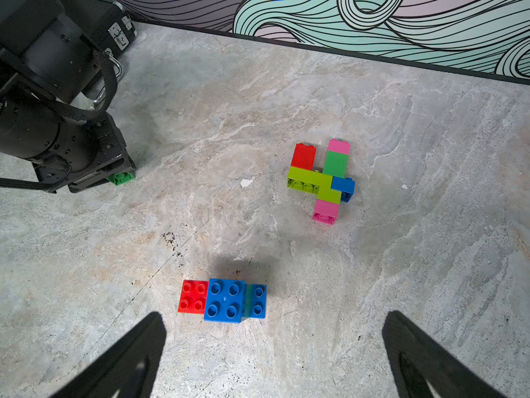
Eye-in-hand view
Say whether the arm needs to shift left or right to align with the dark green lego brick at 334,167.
Aligning the TCP with the dark green lego brick at 334,167 requires a shift to the right.
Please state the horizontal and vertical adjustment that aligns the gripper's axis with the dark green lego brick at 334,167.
The alignment correction needed for the dark green lego brick at 334,167 in the tool frame is 9.8 cm to the right and 2.8 cm down.
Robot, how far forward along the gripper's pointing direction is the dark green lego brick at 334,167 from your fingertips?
The fingertips would draw even with the dark green lego brick at 334,167 after a forward move of 26.2 cm.
